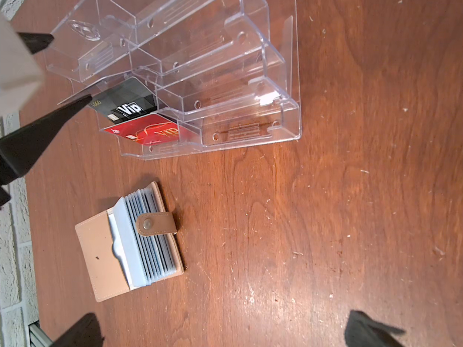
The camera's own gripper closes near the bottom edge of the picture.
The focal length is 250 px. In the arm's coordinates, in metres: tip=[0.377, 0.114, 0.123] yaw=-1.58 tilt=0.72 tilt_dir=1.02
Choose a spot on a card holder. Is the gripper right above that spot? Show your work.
Card holder: at (98, 259)
Going straight down, the gripper lands at: (319, 244)
Error right in the image ≈ -0.276 m
Error up in the image ≈ -0.070 m
Image right, in the arm's axes = (cos(yaw), sin(yaw)) = (cos(-1.58), sin(-1.58)) = (-0.009, -1.000)
Image up, in the arm's axes = (-sin(yaw), cos(yaw)) = (1.000, -0.009)
Move = error right * image right + error up * image up = -0.276 * (-0.009, -1.000) + (-0.070) * (1.000, -0.009) = (-0.068, 0.277) m
New position = tip + move = (0.377, 0.114) + (-0.068, 0.277) = (0.309, 0.391) m
Length of the move = sqrt((-0.068)^2 + 0.277^2) = 0.285 m
Lined up (within 0.02 m)? 0.285 >= 0.02, so no
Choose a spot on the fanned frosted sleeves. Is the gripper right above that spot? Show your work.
Fanned frosted sleeves: at (151, 259)
Going straight down, the gripper lands at: (319, 244)
Error right in the image ≈ -0.169 m
Error up in the image ≈ -0.045 m
Image right, in the arm's axes = (cos(yaw), sin(yaw)) = (cos(-1.58), sin(-1.58)) = (-0.009, -1.000)
Image up, in the arm's axes = (-sin(yaw), cos(yaw)) = (1.000, -0.009)
Move = error right * image right + error up * image up = -0.169 * (-0.009, -1.000) + (-0.045) * (1.000, -0.009) = (-0.043, 0.169) m
New position = tip + move = (0.377, 0.114) + (-0.043, 0.169) = (0.334, 0.283) m
Length of the move = sqrt((-0.043)^2 + 0.169^2) = 0.174 m
Lined up (within 0.02 m)? 0.174 >= 0.02, so no
